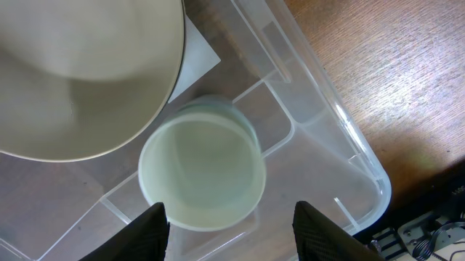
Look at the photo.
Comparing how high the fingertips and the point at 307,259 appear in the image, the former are higher.
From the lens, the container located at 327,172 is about 292 mm away.
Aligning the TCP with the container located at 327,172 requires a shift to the right.
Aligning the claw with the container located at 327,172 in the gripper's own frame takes 117 mm to the right and 103 mm down.
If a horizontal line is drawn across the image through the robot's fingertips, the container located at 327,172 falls above it.
